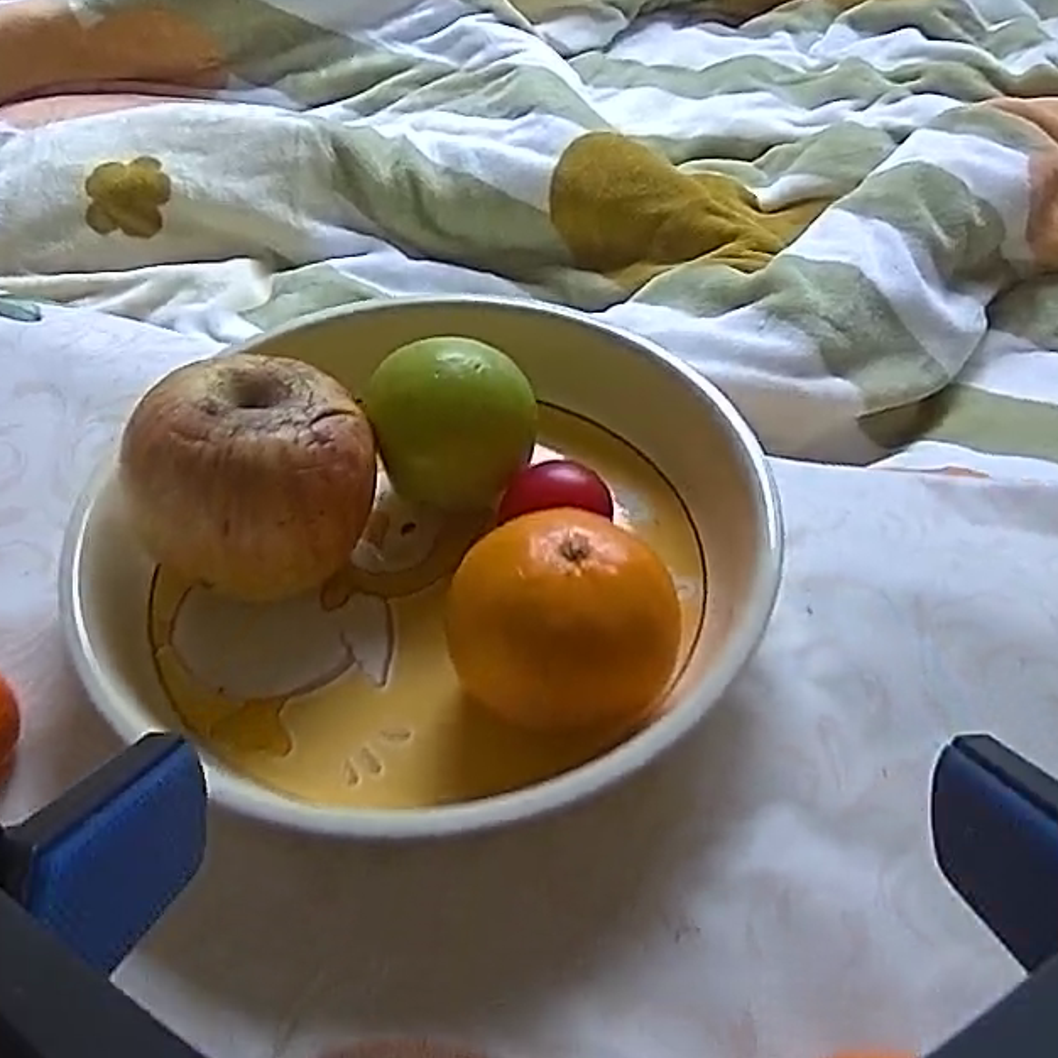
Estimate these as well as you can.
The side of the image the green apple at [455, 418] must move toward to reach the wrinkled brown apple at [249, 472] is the left.
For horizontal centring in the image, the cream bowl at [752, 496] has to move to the left.
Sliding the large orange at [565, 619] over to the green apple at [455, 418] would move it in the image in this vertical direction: up.
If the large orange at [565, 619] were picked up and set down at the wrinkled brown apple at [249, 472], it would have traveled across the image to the left.
